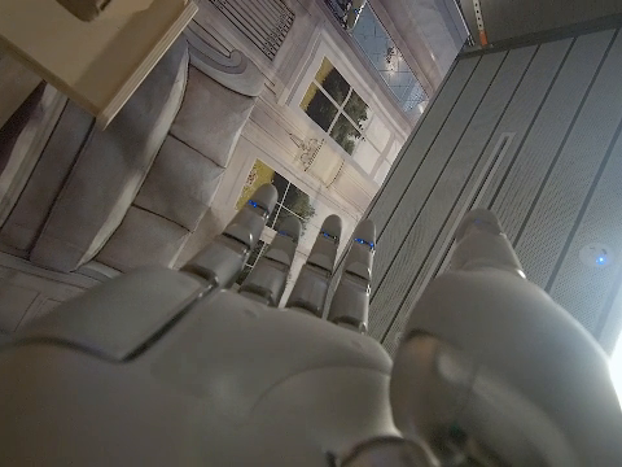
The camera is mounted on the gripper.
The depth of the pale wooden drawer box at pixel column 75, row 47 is 30.4 cm.
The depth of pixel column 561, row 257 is 106.5 cm.
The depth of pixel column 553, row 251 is 109.9 cm.
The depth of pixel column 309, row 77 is 86.3 cm.
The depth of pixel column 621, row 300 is 87.7 cm.
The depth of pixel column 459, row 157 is 168.7 cm.
